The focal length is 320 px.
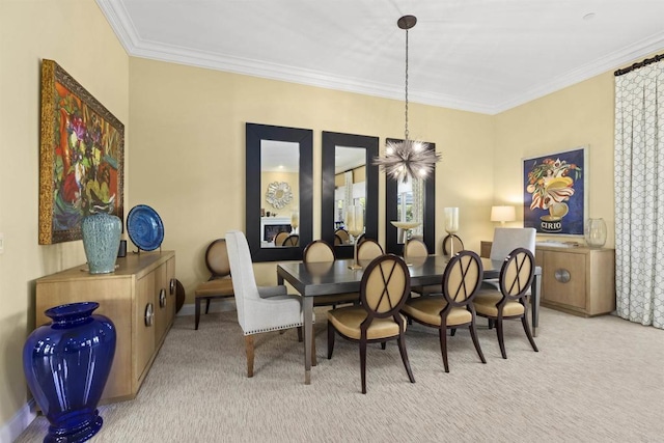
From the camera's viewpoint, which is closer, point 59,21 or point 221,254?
point 59,21

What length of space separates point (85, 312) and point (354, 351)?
202cm

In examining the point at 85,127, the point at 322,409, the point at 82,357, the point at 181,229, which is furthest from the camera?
the point at 181,229

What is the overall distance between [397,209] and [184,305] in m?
3.24

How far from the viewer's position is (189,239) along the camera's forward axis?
151 inches

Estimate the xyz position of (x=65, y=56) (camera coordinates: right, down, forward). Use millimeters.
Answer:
(-1901, -1178, 2266)

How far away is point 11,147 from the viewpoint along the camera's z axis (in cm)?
173

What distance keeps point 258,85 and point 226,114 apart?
59 centimetres

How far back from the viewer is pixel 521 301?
2.98 meters

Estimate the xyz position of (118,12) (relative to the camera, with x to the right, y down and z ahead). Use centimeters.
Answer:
(-202, -198, 301)

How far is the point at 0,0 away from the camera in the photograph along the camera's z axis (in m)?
1.63

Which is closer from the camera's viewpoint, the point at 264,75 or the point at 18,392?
the point at 18,392

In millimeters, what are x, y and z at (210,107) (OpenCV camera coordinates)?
(-1507, -1411, 3920)

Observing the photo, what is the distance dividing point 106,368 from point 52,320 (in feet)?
1.30

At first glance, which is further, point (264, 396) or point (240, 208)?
point (240, 208)

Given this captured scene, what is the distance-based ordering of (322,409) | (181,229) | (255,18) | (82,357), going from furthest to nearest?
(181,229), (255,18), (322,409), (82,357)

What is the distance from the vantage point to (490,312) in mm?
2842

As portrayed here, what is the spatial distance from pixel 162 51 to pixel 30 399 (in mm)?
3531

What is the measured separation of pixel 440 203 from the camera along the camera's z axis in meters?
5.23

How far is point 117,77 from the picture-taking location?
10.7 feet

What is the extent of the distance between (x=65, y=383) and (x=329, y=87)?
4164 mm

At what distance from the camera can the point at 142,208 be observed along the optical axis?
3.15 m

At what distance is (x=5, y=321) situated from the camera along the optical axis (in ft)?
5.49
